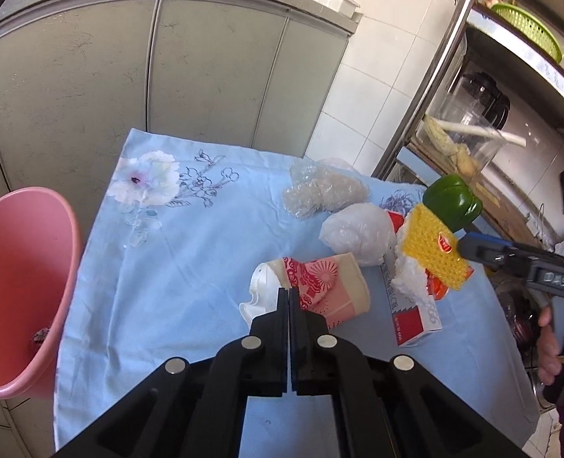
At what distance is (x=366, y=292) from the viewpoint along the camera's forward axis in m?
0.172

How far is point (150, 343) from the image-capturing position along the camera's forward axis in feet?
0.434

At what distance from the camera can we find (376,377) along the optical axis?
0.065 metres

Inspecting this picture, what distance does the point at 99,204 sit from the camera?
0.532 m

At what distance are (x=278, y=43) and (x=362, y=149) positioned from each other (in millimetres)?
569

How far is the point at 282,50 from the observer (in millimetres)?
619

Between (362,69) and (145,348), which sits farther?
(362,69)

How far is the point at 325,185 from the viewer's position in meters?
0.247

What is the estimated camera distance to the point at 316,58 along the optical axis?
2.432 feet

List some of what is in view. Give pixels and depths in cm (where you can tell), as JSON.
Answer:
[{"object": "pink bin", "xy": [18, 282]}, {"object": "crushed paper cup", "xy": [322, 287], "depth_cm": 16.0}]

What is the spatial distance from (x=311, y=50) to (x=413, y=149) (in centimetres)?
54.2

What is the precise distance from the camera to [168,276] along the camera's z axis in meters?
0.170

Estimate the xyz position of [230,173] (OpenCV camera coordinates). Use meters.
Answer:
(-0.057, -0.062, 0.262)

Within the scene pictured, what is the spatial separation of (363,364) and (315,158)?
116.9 centimetres

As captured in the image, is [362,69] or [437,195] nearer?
[437,195]

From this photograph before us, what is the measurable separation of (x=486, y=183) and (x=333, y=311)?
2.427 ft

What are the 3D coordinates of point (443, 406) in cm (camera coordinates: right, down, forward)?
(4.4, 4.9, 4.3)
